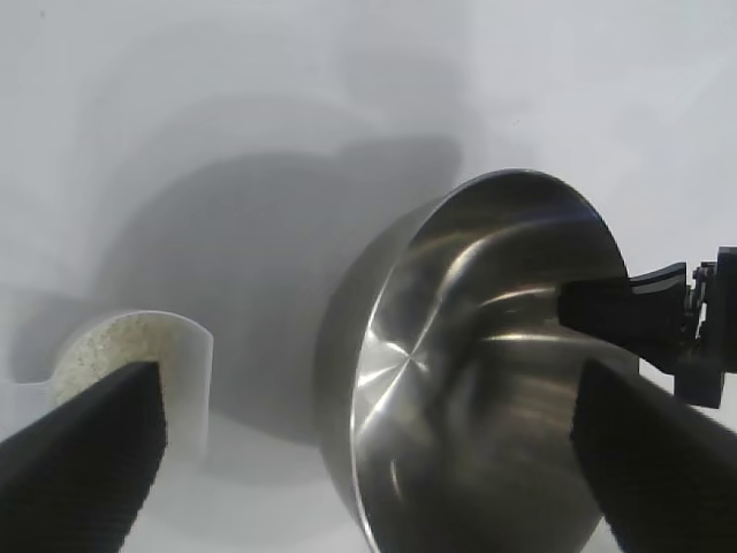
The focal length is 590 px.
Input: Tell me the distance from the viewpoint to pixel (x=274, y=111). Give it in inches. A rough figure will do. Answer in JSON.
Output: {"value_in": 13}
Input: Estimate depth: pixel (x=232, y=163). Give it in inches. A rough figure will do. Answer in JSON.
Output: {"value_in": 13}
Input: What's the z-distance of pixel (x=288, y=334) from the camera in inches? A rough figure will do. Answer in JSON.
Output: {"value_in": 13}
Input: If you measured from the camera, would pixel (x=149, y=115) or pixel (x=601, y=123) be closer? Answer in JSON.
Output: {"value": "pixel (x=149, y=115)"}
Input: Let me know the depth of pixel (x=229, y=294). Give it in inches. A rough figure will do. Answer in JSON.
Output: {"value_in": 13}
Input: Along the viewing direction, how far away is pixel (x=47, y=346) in inches? A rough figure will do. Answer in JSON.
Output: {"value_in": 11}
